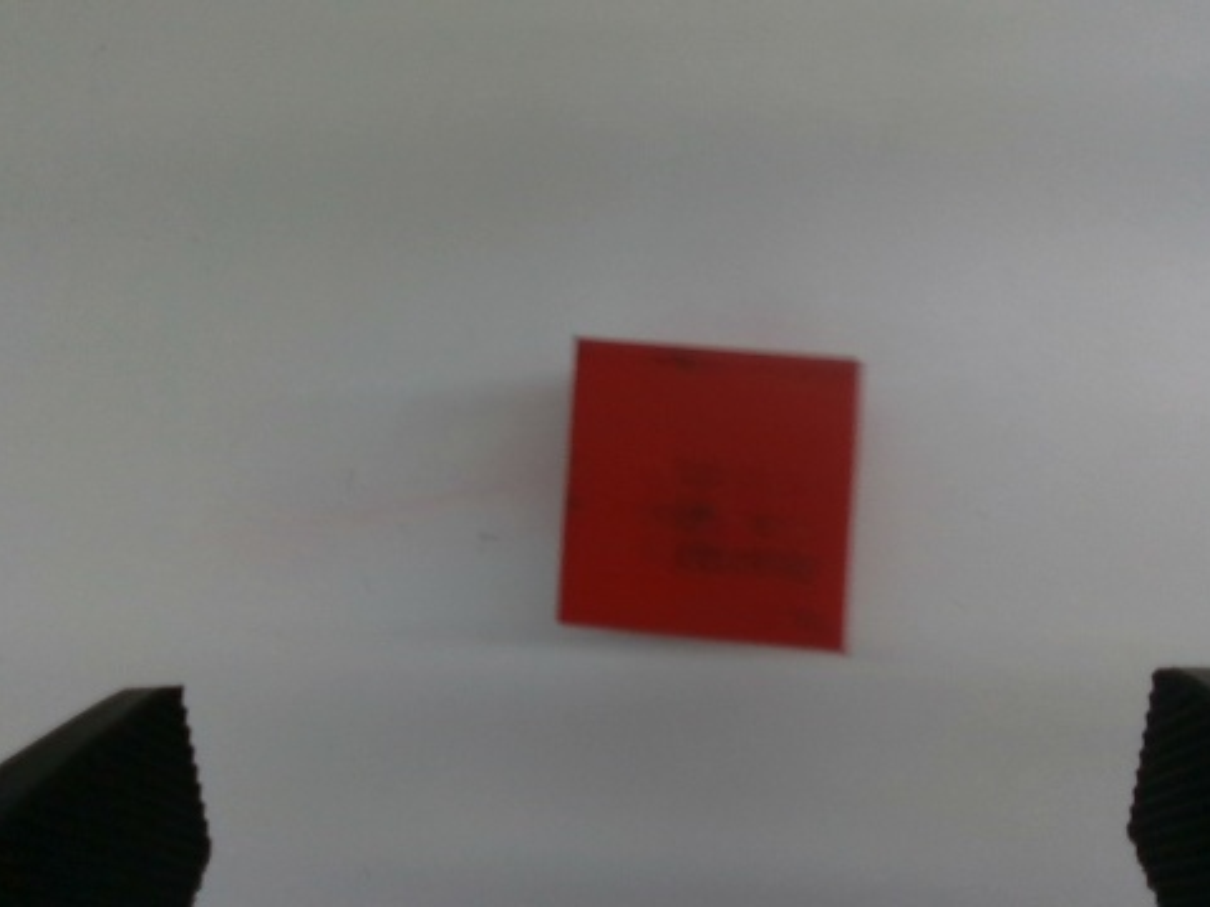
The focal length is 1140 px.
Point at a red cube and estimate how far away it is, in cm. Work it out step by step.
Pixel: (712, 495)
Endpoints: (700, 637), (720, 348)
Span in pixels = √((720 − 700)² + (637 − 348)²) = 290 px
Actual span ≈ 5.0 cm
Distance from the camera = focal length × actual span / span in pixels = 1140 × 5.0 / 290 = 19.7 cm
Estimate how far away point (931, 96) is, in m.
0.246
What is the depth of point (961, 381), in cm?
24.4
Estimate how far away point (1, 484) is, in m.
0.264
